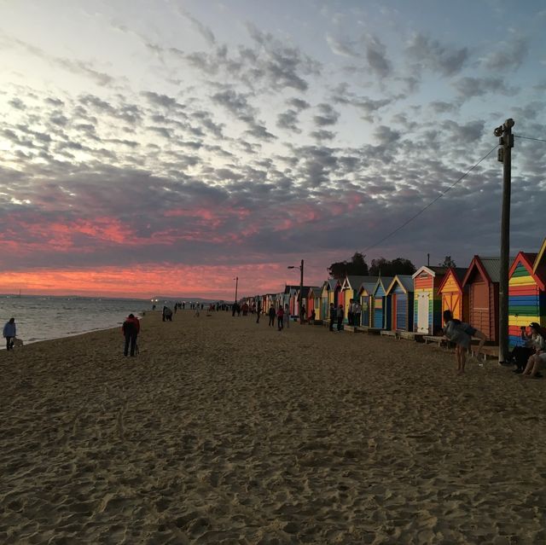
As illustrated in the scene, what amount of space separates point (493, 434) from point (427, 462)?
1826 millimetres

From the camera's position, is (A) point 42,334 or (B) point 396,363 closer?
(B) point 396,363

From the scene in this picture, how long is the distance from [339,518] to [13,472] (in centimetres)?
371

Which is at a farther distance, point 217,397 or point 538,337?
point 538,337

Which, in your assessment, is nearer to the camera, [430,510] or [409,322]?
[430,510]

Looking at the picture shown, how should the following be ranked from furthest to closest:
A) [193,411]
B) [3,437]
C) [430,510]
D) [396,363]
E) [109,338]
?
[109,338]
[396,363]
[193,411]
[3,437]
[430,510]

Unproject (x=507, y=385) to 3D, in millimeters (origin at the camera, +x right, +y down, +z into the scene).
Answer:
(5500, 2645, 11000)

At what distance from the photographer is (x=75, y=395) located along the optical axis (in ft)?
32.0

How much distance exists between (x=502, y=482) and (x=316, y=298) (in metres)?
45.4

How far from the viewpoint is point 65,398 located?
943 centimetres

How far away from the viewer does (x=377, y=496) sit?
4.64 metres

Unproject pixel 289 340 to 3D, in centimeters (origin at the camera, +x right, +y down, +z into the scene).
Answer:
(82, 335, 2300)

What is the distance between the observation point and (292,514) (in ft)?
13.9

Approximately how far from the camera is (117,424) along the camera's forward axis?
7.41m

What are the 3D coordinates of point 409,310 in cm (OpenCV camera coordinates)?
(814, 223, 2783)

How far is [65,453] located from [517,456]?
570 cm

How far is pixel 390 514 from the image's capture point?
4230 mm

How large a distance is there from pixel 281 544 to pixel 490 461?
323 cm

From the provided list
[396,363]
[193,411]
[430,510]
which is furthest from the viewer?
[396,363]

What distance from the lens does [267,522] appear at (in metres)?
4.09

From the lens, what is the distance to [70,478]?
5.12 metres

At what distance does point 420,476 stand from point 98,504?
133 inches

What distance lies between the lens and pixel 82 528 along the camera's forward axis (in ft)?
13.0
